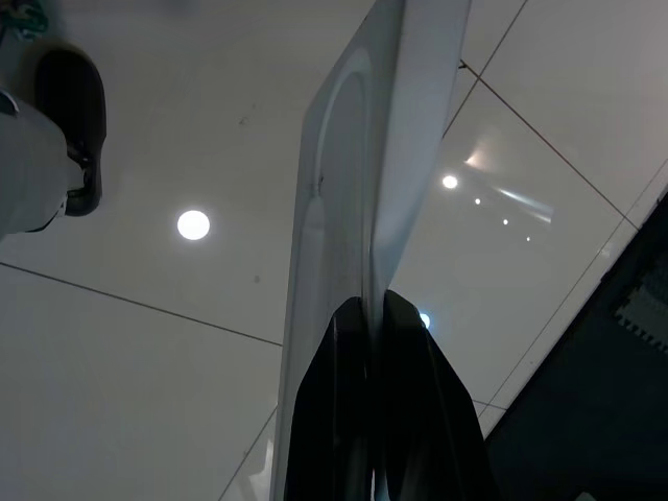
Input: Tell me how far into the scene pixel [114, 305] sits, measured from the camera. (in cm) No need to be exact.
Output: Depth: 62 cm.
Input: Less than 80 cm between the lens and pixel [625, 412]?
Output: no
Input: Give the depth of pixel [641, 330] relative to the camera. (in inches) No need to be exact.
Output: Roughly 37 in.
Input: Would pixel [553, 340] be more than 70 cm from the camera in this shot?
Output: yes
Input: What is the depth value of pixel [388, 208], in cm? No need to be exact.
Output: Estimated at 9 cm.
